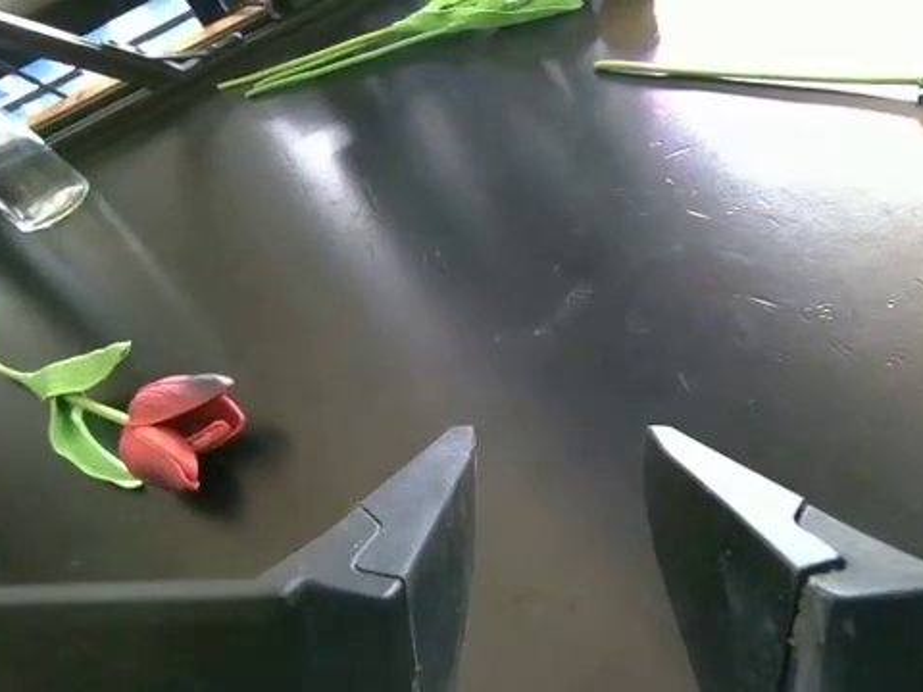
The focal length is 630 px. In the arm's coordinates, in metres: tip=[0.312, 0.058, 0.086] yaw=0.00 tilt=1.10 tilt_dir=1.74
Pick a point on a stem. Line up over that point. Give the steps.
Stem: pixel (75, 400)
Going straight down, the gripper lands at: (655, 621)
Error right in the image ≈ -0.251 m
Error up in the image ≈ 0.113 m
Image right, in the arm's axes = (cos(yaw), sin(yaw)) = (cos(0.00), sin(0.00)) = (1.000, 0.000)
Image up, in the arm's axes = (-sin(yaw), cos(yaw)) = (0.000, 1.000)
Move = error right · image right + error up · image up = -0.251 · (1.000, 0.000) + 0.113 · (0.000, 1.000) = (-0.251, 0.113) m
New position = tip + move = (0.312, 0.058) + (-0.251, 0.113) = (0.061, 0.171) m
Distance to move = √((-0.251)² + 0.113²) = 0.275 m
Lined up already (within 0.02 m)? 0.275 ≥ 0.02, so no
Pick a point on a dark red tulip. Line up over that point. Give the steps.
Dark red tulip: pixel (187, 420)
Going straight down, the gripper lands at: (655, 621)
Error right in the image ≈ -0.173 m
Error up in the image ≈ 0.084 m
Image right, in the arm's axes = (cos(yaw), sin(yaw)) = (cos(0.00), sin(0.00)) = (1.000, 0.000)
Image up, in the arm's axes = (-sin(yaw), cos(yaw)) = (0.000, 1.000)
Move = error right · image right + error up · image up = -0.173 · (1.000, 0.000) + 0.084 · (0.000, 1.000) = (-0.173, 0.084) m
New position = tip + move = (0.312, 0.058) + (-0.173, 0.084) = (0.139, 0.142) m
Distance to move = √((-0.173)² + 0.084²) = 0.192 m
Lined up already (within 0.02 m)? 0.192 ≥ 0.02, so no
